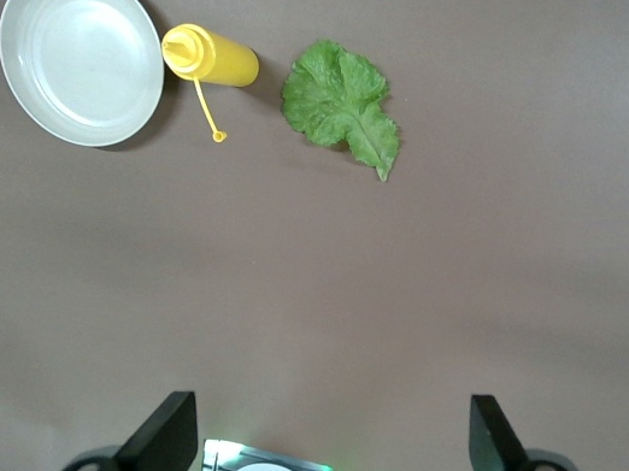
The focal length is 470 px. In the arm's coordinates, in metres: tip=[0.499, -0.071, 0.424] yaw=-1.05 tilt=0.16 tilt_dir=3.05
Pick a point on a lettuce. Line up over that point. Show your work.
Lettuce: pixel (334, 89)
Spot straight below the gripper: (386, 200)
Error right in the picture ≈ -0.059 m
Error up in the picture ≈ 0.132 m
Picture right, in the arm's axes = (cos(yaw), sin(yaw)) = (cos(-1.05), sin(-1.05)) = (0.498, -0.867)
Picture up, in the arm's axes = (-sin(yaw), cos(yaw)) = (0.867, 0.498)
Move = error right × picture right + error up × picture up = -0.059 × (0.498, -0.867) + 0.132 × (0.867, 0.498) = (0.085, 0.117) m
New position = tip + move = (0.499, -0.071) + (0.085, 0.117) = (0.584, 0.046) m
Distance to move = √(0.085² + 0.117²) = 0.145 m
Lined up before the move (within 0.02 m)? 0.145 ≥ 0.02, so no
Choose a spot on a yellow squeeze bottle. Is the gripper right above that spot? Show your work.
Yellow squeeze bottle: pixel (200, 56)
Spot straight below the gripper: (386, 200)
Error right in the picture ≈ -0.157 m
Error up in the picture ≈ 0.154 m
Picture right, in the arm's axes = (cos(yaw), sin(yaw)) = (cos(-1.05), sin(-1.05)) = (0.498, -0.867)
Picture up, in the arm's axes = (-sin(yaw), cos(yaw)) = (0.867, 0.498)
Move = error right × picture right + error up × picture up = -0.157 × (0.498, -0.867) + 0.154 × (0.867, 0.498) = (0.055, 0.213) m
New position = tip + move = (0.499, -0.071) + (0.055, 0.213) = (0.554, 0.142) m
Distance to move = √(0.055² + 0.213²) = 0.220 m
Lined up (within 0.02 m)? 0.220 ≥ 0.02, so no
